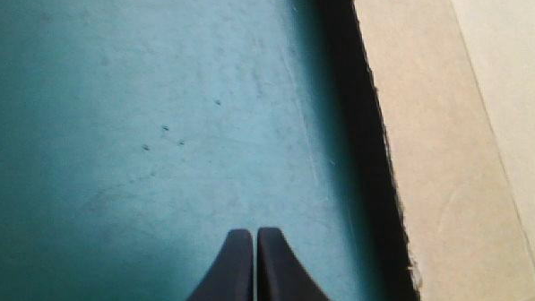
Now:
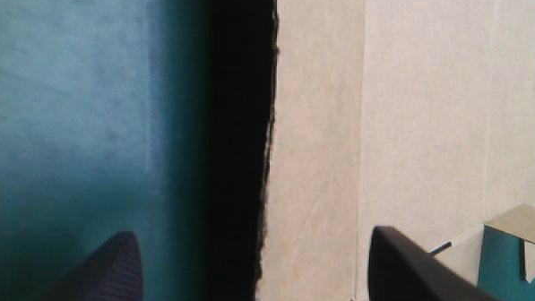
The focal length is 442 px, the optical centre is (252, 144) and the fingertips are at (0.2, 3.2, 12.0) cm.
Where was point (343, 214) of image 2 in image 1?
[494, 209]
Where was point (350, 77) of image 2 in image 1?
[464, 100]
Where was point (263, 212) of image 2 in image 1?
[397, 194]
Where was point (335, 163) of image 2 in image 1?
[466, 165]
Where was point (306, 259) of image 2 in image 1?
[457, 239]
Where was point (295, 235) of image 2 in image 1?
[436, 215]
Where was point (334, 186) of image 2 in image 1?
[472, 184]
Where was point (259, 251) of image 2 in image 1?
[402, 222]
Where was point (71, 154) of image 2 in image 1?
[270, 178]
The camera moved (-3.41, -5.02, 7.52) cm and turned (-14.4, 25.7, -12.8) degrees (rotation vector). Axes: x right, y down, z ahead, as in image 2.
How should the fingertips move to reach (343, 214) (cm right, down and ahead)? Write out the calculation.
In image 1: (494, 209)
Lens distortion: small
Without the rotation = (494, 209) rotated by (14.4, -25.7, 12.8) degrees = (269, 120)
Disparity in y = 120 - 214 = -94 px
Pixels from centre = 120 - 144 = -24 px
Depth = (focal length * move down - pixels from centre * move ahead) / disparity = (442 * (-5.02) - (-24) * 7.52) / (-94) = (-2218.84 - (-180.48)) / (-94) = -2038.36 / (-94) = 21.7 cm
Right of the camera = (x - centre x) * depth / focal length = (343 - 252) * 21.7 / 442 = 4.5 cm
Down from the camera = (y - centre y) * depth / focal length = (214 - 144) * 21.7 / 442 = 3.4 cm
From the fingertips = (right, down, depth) - fingertips = (4.5, 3.4, 21.7) - (0.2, 3.2, 12.0) = (4.3, 0.2, 9.7) cm
Between the fingers? no
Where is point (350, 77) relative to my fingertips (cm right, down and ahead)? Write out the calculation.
In image 1: (464, 100)
Lens distortion: small
Without the rotation = (464, 100) rotated by (14.4, -25.7, 12.8) degrees = (272, 18)
Disparity in x = 272 - 350 = -78 px
Pixels from centre = 272 - 252 = 20 px
Depth = (focal length * move right - pixels from centre * move ahead) / disparity = (442 * (-3.41) - 20 * 7.52) / (-78) = (-1507.22 - 150.4) / (-78) = -1657.62 / (-78) = 21.3 cm
Right of the camera = (x - centre x) * depth / focal length = (350 - 252) * 21.3 / 442 = 4.7 cm
Down from the camera = (y - centre y) * depth / focal length = (77 - 144) * 21.3 / 442 = -3.2 cm
From the fingertips = (right, down, depth) - fingertips = (4.7, -3.2, 21.3) - (0.2, 3.2, 12.0) = (4.5, -6.4, 9.3) cm
Between the fingers? no
